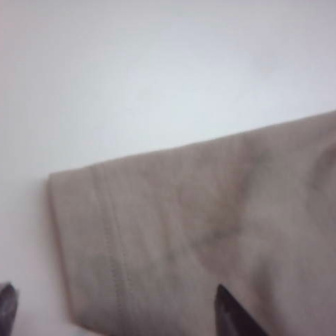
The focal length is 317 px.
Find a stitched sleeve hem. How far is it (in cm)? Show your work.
Position in the image: (113, 258)
Endpoints: (63, 258), (114, 249)
Size in the image = √((114 - 63)² + (258 - 249)²) = 52 px
Physical size ≈ 2.5 cm
Depth = focal length × physical size / size in the image = 317 × 2.5 / 52 = 15.2 cm
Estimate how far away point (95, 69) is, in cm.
16.8
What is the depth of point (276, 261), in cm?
16.0
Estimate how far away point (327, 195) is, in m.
0.17
